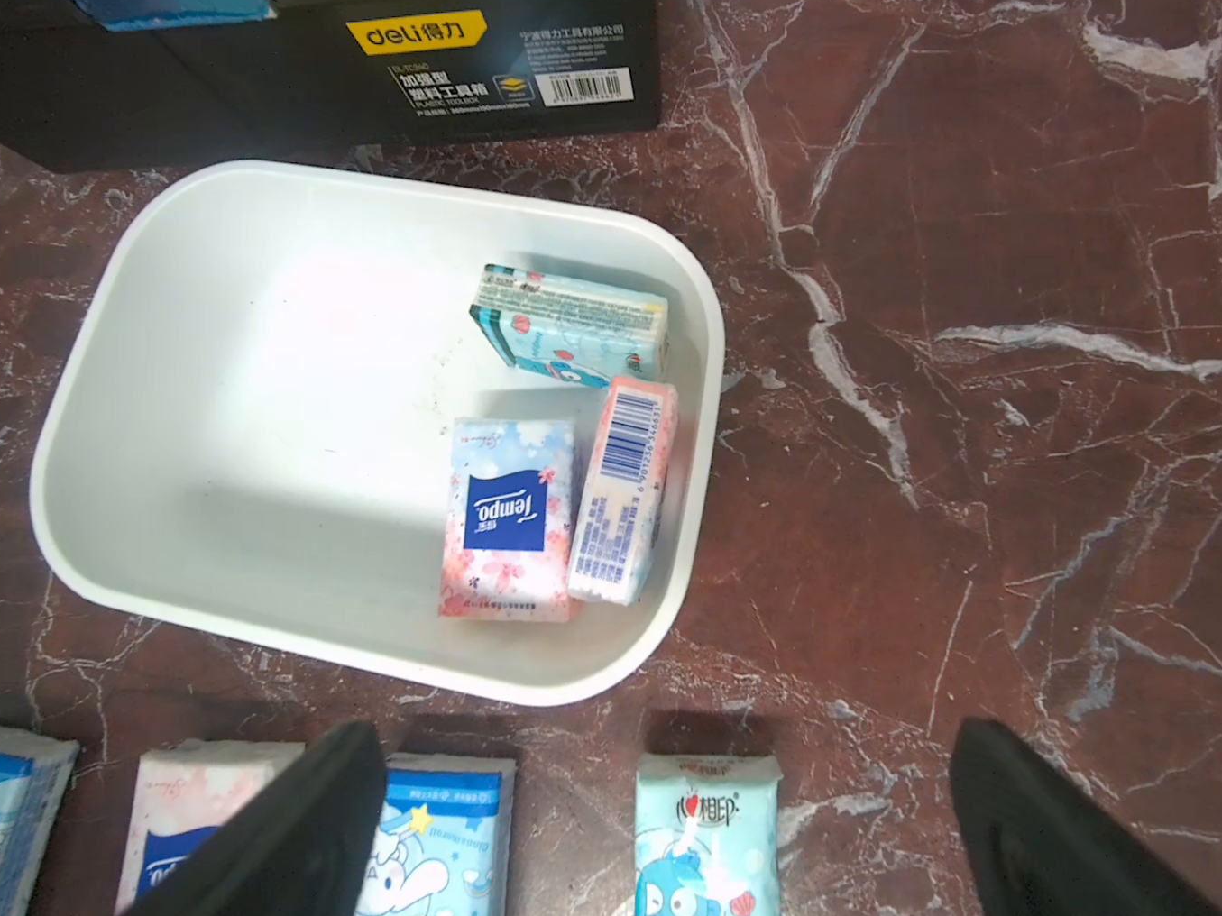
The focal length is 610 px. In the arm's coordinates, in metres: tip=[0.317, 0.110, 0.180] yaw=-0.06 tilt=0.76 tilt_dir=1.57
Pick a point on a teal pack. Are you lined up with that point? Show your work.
Teal pack: at (706, 801)
Going straight down, the gripper lands at: (690, 658)
Gap right in the picture ≈ 0.007 m
Gap up in the picture ≈ -0.043 m
Picture right, in the arm's axes = (cos(yaw), sin(yaw)) = (cos(-0.06), sin(-0.06)) = (0.998, -0.060)
Picture up, in the arm's axes = (-sin(yaw), cos(yaw)) = (0.060, 0.998)
Move = gap right × picture right + gap up × picture up = 0.007 × (0.998, -0.060) + (-0.043) × (0.060, 0.998) = (0.004, -0.043) m
New position = tip + move = (0.317, 0.110) + (0.004, -0.043) = (0.321, 0.067) m
Length of the move = √(0.004² + (-0.043)²) = 0.043 m
Lined up (within 0.02 m)? 0.043 ≥ 0.02, so no
